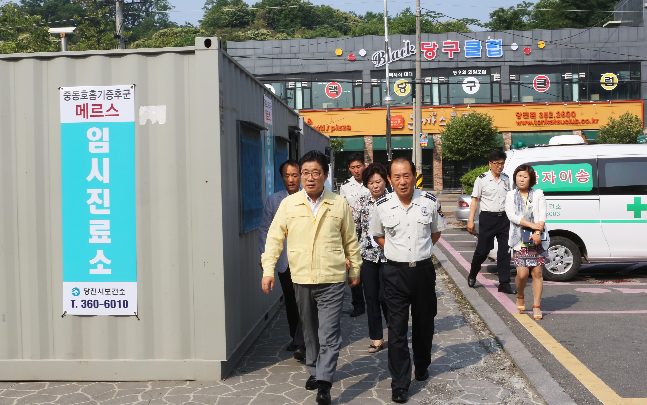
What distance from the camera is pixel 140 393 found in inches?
175

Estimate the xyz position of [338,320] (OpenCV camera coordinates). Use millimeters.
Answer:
(109, 889, 4271)

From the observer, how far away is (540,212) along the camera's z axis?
21.2 feet

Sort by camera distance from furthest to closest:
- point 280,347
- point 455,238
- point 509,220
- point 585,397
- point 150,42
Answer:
point 150,42
point 455,238
point 509,220
point 280,347
point 585,397

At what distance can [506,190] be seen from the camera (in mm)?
7832

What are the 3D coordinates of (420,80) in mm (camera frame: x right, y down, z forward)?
(3826, -4831, 22310)

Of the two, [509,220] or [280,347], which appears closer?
[280,347]

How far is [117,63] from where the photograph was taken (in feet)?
15.4

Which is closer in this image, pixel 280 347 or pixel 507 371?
pixel 507 371

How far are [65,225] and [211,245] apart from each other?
1.25m

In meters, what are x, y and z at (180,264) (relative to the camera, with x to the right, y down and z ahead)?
(-1.18, 0.51, 4.66)

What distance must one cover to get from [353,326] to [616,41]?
121ft

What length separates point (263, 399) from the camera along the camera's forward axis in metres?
4.30

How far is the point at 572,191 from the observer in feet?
28.4

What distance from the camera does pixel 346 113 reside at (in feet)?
123

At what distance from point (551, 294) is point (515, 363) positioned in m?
3.34

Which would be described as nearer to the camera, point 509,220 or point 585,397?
point 585,397

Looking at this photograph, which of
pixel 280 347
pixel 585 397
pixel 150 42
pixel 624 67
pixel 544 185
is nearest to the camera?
pixel 585 397

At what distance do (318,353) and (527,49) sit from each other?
36006 millimetres

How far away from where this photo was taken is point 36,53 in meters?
4.70

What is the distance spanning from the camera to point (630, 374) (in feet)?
15.4

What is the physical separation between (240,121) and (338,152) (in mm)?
32520

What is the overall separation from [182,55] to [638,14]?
1795 inches
